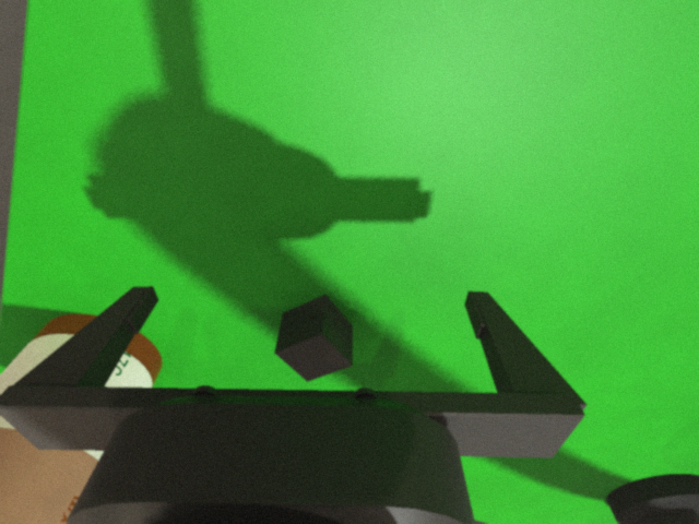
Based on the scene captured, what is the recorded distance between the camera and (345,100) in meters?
0.133

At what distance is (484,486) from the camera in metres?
0.348

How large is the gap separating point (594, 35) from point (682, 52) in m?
0.032

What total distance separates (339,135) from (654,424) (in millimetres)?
322

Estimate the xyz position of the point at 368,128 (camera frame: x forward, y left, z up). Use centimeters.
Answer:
(13.9, -0.7, 5.2)

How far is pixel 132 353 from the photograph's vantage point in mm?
204

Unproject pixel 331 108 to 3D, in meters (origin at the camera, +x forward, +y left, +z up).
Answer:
(0.134, 0.007, 0.057)

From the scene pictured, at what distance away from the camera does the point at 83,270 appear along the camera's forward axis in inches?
7.23

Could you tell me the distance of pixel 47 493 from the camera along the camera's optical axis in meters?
0.147

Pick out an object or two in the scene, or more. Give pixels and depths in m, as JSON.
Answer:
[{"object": "block", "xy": [315, 338], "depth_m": 0.172}]

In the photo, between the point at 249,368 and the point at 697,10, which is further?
the point at 249,368

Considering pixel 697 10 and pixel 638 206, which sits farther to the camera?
pixel 638 206

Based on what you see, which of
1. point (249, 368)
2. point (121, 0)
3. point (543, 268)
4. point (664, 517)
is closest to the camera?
point (121, 0)

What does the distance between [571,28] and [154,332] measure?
0.243m

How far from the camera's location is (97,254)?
17.8cm

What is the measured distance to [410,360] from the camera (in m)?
0.228

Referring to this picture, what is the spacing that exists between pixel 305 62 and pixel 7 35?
1.000 meters

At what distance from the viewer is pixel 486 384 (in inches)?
9.58
